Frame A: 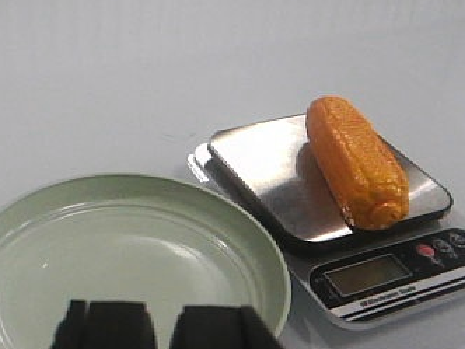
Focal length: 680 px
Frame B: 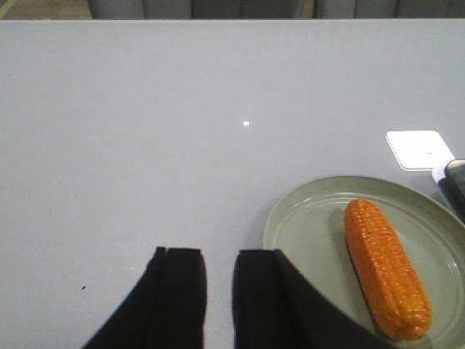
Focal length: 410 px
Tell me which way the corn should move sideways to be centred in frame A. Left
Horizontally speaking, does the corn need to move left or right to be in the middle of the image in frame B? Left
